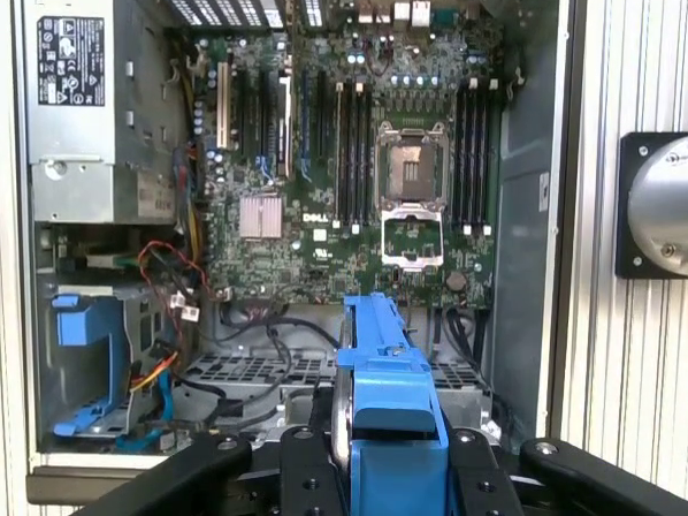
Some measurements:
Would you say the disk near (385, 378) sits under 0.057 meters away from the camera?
No
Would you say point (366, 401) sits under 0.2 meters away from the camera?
Yes
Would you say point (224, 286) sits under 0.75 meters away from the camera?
Yes
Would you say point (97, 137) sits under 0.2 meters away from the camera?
No
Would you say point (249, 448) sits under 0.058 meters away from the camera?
No
